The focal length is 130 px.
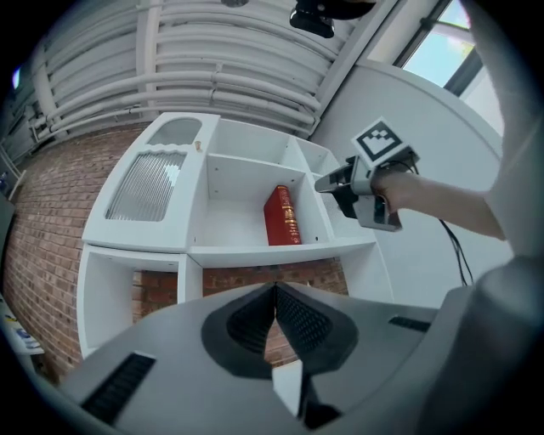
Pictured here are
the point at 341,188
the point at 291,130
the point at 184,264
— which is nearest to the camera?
the point at 341,188

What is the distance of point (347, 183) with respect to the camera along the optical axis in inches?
6.96

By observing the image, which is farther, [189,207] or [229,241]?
[229,241]

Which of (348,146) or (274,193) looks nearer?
(274,193)

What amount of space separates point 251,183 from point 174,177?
28.5 centimetres

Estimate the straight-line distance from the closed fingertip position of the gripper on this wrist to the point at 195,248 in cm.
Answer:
21.2

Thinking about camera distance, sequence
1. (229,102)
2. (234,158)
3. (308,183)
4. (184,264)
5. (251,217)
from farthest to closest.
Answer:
(229,102), (251,217), (308,183), (234,158), (184,264)

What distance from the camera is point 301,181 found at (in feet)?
1.720

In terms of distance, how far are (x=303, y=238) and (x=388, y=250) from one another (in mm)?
667

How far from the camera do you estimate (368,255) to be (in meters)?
0.491

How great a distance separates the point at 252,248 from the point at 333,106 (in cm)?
158.6

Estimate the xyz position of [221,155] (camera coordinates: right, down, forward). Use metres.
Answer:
(-0.171, -0.210, 0.386)

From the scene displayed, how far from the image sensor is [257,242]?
0.537 m

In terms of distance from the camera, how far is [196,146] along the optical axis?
0.329 metres

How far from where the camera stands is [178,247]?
0.698 ft

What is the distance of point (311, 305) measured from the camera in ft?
0.221

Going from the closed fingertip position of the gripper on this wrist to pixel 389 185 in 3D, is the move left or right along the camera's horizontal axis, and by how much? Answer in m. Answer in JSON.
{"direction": "right", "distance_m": 0.142}

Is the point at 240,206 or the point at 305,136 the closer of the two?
the point at 240,206

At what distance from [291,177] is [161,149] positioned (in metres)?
0.476

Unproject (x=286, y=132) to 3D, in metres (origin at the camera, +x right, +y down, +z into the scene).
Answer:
(0.144, -0.925, 1.225)

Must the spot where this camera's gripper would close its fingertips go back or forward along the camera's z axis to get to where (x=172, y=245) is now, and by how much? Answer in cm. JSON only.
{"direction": "forward", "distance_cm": 9.8}

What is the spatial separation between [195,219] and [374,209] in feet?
1.233

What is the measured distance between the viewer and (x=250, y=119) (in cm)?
103.0

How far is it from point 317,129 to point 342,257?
1.404 metres

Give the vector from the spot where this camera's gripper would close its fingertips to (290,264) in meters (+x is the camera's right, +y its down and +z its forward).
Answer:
(0.078, 0.175, 0.492)

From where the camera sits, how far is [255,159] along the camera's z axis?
724mm

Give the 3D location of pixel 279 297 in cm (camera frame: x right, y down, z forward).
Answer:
(0.6, 6.7, 9.7)
